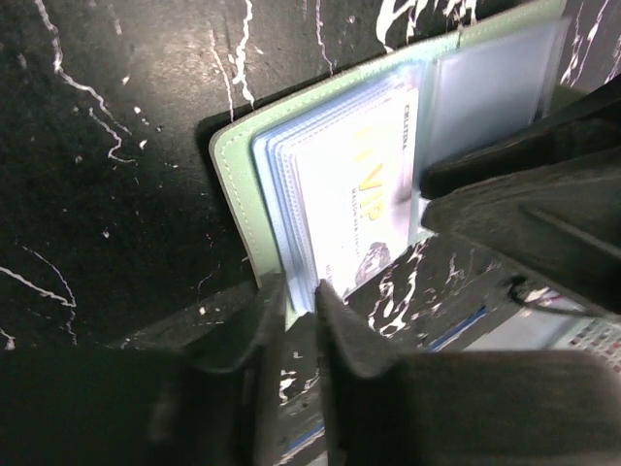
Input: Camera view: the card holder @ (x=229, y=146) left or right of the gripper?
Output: Left
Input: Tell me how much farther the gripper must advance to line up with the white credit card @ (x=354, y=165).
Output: About 2.4 cm
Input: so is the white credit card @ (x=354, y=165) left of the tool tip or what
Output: No
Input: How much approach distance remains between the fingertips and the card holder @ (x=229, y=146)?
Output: About 1.0 cm
